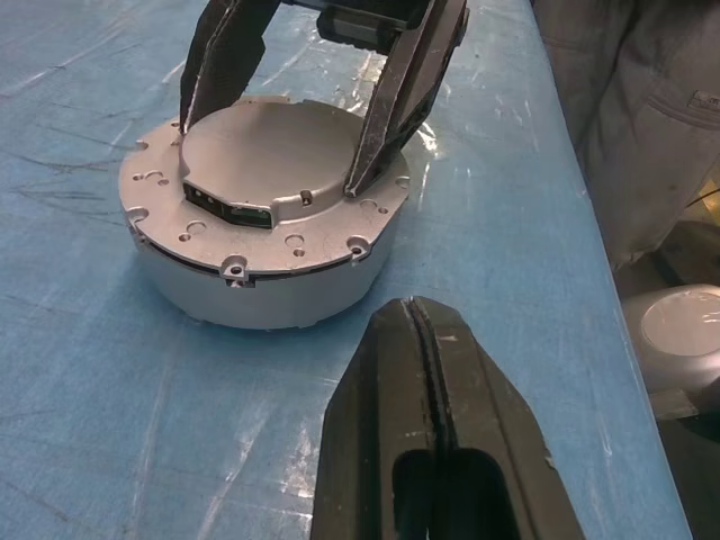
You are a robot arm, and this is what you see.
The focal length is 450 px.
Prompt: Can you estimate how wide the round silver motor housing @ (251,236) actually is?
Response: Roughly 8.0 centimetres

